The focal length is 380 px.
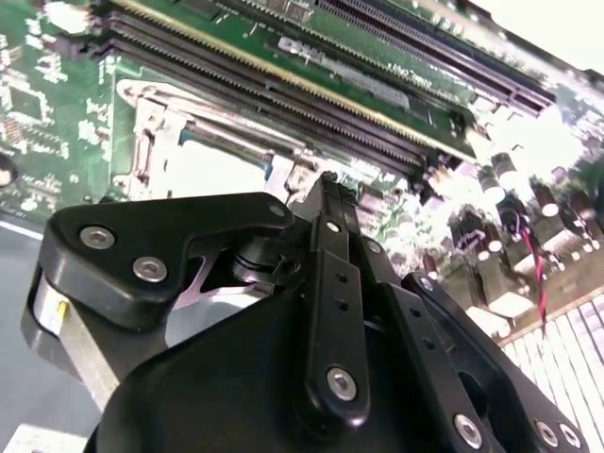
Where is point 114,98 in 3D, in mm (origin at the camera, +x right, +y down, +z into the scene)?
(-80, -54, 160)

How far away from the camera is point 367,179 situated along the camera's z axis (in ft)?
0.57

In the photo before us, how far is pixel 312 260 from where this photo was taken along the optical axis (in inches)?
3.74

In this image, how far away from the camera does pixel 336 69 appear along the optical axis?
0.12 metres

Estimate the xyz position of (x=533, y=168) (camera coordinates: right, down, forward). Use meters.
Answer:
(0.099, -0.024, 0.158)

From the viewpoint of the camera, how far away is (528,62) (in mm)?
128

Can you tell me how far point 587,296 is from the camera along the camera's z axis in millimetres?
157

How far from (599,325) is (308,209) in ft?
0.77

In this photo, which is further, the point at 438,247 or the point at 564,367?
the point at 564,367

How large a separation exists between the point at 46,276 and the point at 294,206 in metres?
0.08

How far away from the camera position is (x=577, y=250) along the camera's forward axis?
6.54 inches

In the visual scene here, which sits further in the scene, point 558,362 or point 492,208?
point 558,362

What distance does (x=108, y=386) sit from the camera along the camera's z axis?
0.06 metres

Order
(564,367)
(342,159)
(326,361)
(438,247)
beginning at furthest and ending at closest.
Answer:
(564,367)
(438,247)
(342,159)
(326,361)

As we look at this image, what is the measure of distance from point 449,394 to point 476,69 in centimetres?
10.4

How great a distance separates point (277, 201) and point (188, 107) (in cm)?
6.8

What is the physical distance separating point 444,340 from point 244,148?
11.0 cm

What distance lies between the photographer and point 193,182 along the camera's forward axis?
0.18 meters

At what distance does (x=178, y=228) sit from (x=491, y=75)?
0.11 meters

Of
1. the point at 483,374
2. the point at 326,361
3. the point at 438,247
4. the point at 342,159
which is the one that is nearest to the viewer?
the point at 326,361

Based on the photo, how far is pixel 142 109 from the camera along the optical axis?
156 mm

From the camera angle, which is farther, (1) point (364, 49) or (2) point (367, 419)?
(1) point (364, 49)

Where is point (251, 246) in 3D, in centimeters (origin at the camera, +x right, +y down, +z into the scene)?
(-1.4, 0.6, 10.6)
